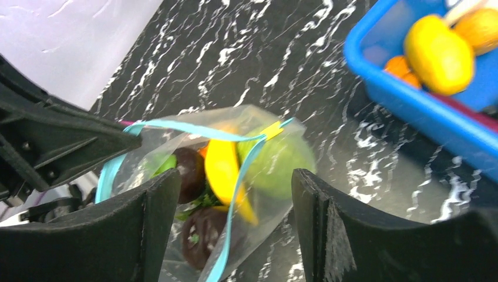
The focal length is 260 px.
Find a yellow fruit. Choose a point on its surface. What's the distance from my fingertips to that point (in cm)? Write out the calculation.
Where the fingertips would meet: at (235, 173), depth: about 14.9 cm
Yellow fruit: at (438, 51), depth: about 33.1 cm
Forward = object depth - fingertip depth = 33.1 - 14.9 = 18.2 cm
Right of the fingertips: about 25.7 cm
Down from the fingertips: about -13.8 cm
Total distance = sqrt(forward^2 + right^2 + down^2) = sqrt(18.2^2 + 25.7^2 + (-13.8)^2) = 34.4 cm
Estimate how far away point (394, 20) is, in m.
0.328
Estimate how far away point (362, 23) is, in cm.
30.1
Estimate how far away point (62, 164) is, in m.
0.213
